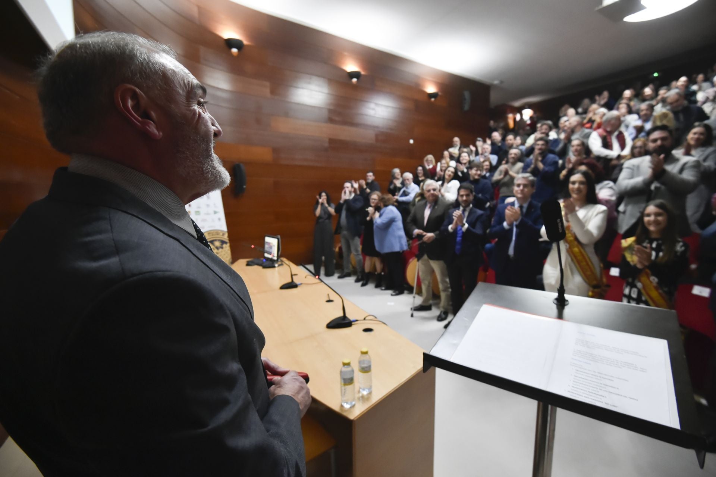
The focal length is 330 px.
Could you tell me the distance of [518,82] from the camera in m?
8.59

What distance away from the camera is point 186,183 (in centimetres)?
73

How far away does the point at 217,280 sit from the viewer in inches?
24.4

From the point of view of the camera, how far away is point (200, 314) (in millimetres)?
514

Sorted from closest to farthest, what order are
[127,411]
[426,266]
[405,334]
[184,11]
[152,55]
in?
[127,411] < [152,55] < [405,334] < [426,266] < [184,11]

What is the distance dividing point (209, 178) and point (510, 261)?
286 centimetres

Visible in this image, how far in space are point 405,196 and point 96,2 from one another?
4464 millimetres

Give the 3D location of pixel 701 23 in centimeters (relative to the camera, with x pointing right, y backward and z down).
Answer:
(629, -596, -394)

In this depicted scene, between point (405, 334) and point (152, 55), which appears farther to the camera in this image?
point (405, 334)

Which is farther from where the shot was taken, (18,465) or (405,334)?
(405,334)

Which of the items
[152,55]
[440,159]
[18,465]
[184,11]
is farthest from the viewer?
[440,159]

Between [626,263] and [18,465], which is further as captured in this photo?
[626,263]

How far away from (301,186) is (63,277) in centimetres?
571

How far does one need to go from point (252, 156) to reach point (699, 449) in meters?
5.74

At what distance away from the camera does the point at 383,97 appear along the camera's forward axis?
692 centimetres

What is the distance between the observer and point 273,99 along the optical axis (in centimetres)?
564

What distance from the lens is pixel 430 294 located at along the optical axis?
3904mm

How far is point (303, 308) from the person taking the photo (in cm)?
230

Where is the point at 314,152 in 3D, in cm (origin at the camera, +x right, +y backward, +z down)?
(-83, -613, -162)

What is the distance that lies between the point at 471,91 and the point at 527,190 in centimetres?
665

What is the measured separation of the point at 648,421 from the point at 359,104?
264 inches

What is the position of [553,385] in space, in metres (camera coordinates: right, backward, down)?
(0.47, -0.78, 0.35)

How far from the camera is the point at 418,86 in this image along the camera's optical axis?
7.47 meters
